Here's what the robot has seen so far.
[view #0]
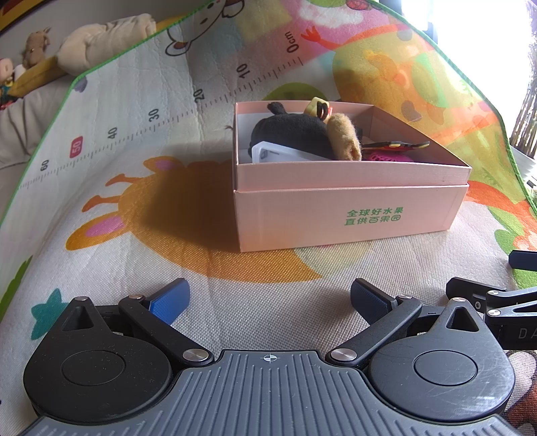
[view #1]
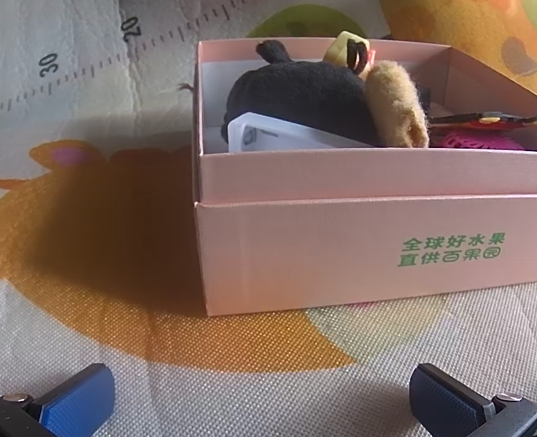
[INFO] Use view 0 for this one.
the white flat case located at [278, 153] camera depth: 8.0 inches.
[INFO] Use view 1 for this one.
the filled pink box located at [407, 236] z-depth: 6.6 inches.
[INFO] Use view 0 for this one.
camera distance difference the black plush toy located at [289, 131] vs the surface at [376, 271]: 1.9 inches.
